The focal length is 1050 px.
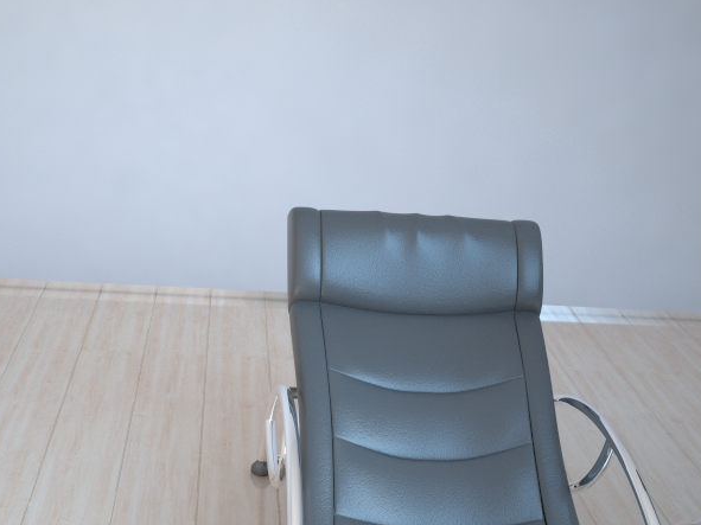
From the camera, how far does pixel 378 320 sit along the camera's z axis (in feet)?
9.67

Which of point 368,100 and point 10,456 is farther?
point 368,100

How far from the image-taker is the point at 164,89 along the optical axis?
4.54 m

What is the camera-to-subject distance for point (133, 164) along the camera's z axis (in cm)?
464

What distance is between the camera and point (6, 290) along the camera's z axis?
4722mm

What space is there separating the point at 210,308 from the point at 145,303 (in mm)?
292

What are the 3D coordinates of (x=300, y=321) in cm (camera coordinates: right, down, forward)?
(-14, 16, 288)

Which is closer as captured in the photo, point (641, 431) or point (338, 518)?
point (338, 518)

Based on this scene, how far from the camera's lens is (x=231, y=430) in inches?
146

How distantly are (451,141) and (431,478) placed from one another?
7.79 feet

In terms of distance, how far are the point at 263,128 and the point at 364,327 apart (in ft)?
6.36

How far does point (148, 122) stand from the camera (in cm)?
458

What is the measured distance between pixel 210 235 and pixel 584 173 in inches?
68.8

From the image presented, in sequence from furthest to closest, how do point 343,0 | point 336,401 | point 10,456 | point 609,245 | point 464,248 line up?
point 609,245 → point 343,0 → point 10,456 → point 464,248 → point 336,401

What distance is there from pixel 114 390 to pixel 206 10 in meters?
1.66

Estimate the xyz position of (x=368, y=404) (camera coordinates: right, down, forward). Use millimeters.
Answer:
(46, 368, 2741)

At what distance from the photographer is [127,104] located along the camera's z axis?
4.55 m

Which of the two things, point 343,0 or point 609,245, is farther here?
point 609,245

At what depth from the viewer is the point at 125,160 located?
15.2 ft

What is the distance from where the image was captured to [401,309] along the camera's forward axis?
2.98 metres

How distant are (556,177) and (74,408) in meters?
2.41

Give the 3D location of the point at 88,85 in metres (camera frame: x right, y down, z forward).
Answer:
(-1.13, -0.76, 4.51)

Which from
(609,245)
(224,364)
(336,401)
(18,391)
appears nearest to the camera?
(336,401)
